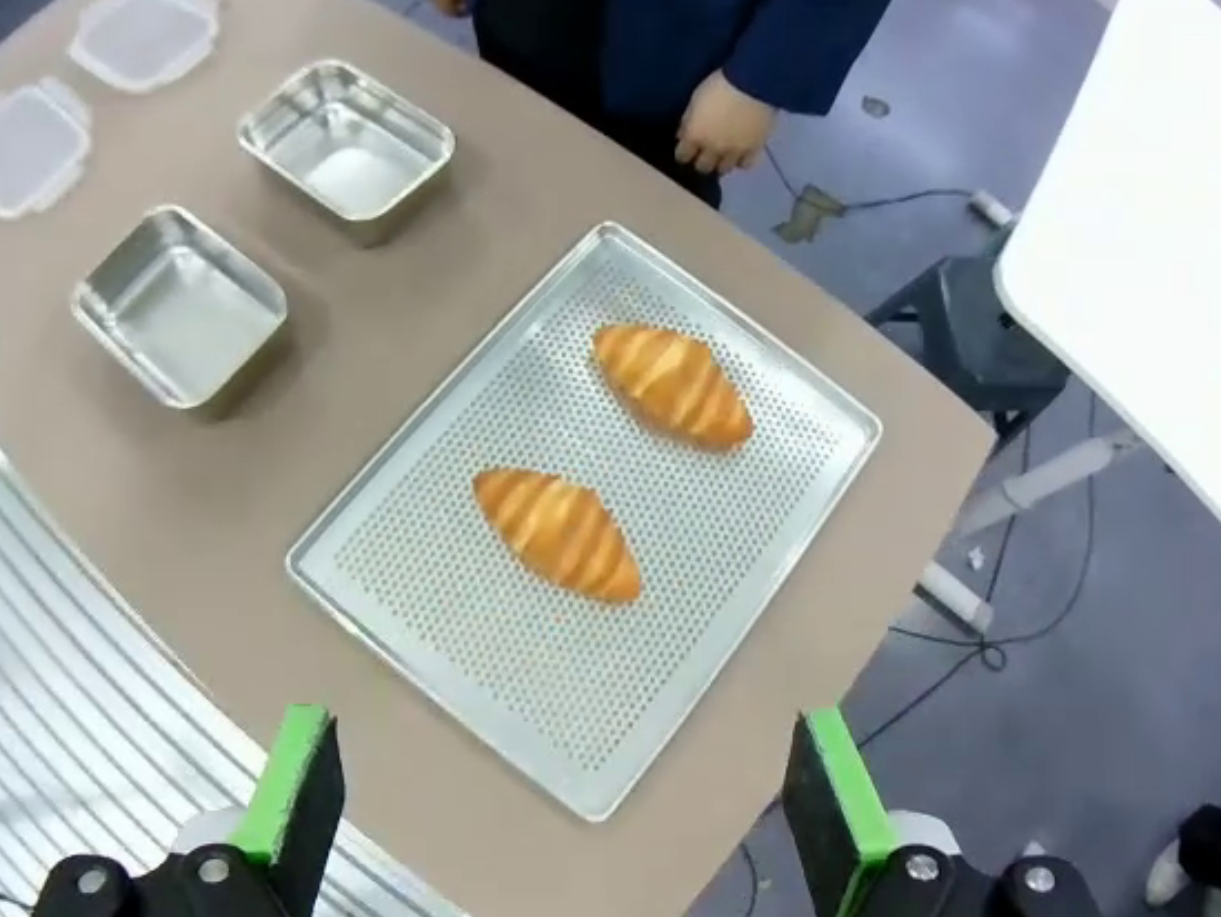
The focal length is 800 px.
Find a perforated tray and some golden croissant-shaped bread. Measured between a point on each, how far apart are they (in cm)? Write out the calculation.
Perforated tray: at (576, 684), depth ≈ 58.5 cm
Golden croissant-shaped bread: at (556, 522), depth ≈ 57.0 cm
Offset in the image plane ≈ 12.2 cm
Depth offset = 58.5 - 57.0 = 1.5 cm
Distance = sqrt(offset in the image plane^2 + depth offset^2) = sqrt(12.2^2 + 1.5^2) = 12.3 cm
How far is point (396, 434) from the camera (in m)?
0.615
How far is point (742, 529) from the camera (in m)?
0.628
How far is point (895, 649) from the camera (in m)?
1.512
